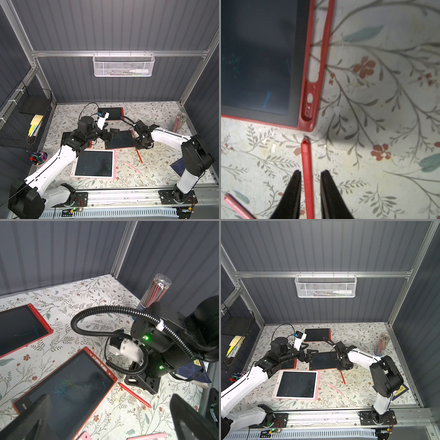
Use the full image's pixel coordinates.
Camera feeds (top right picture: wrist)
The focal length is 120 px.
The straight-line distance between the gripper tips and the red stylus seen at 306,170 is 34 mm.
